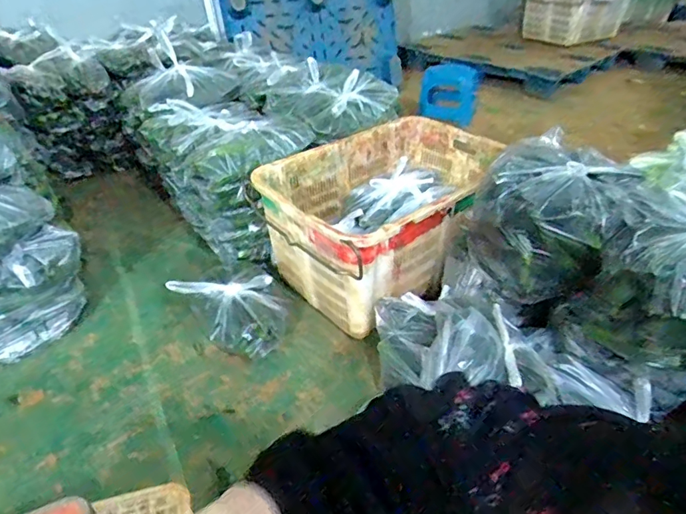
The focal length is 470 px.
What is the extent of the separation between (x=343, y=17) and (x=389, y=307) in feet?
6.849

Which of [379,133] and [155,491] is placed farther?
[379,133]

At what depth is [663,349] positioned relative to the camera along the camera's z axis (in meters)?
0.913

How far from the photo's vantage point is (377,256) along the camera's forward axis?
1.116 metres

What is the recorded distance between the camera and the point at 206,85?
66.95 inches

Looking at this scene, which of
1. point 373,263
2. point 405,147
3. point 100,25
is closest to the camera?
point 373,263

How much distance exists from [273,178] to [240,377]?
54.5cm

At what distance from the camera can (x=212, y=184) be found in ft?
4.373

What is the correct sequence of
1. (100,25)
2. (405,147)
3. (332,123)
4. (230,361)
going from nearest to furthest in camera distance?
1. (230,361)
2. (332,123)
3. (405,147)
4. (100,25)

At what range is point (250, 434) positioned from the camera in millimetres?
1086

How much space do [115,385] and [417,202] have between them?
0.991 metres

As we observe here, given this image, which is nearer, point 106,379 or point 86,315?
point 106,379

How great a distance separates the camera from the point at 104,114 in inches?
75.97

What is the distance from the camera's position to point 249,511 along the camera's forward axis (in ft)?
0.767

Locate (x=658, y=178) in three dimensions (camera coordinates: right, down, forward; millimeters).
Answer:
(1076, -269, 1618)

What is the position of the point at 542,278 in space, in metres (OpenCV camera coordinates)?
(0.436, 0.047, 1.039)

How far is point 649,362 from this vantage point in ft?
3.115

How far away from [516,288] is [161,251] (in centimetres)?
117.6

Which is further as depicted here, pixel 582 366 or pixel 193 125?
pixel 193 125

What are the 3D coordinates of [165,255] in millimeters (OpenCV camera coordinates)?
(-617, -6, 1651)

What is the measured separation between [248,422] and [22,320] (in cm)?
64.1

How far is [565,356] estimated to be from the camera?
978 mm

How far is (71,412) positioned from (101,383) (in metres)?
0.091
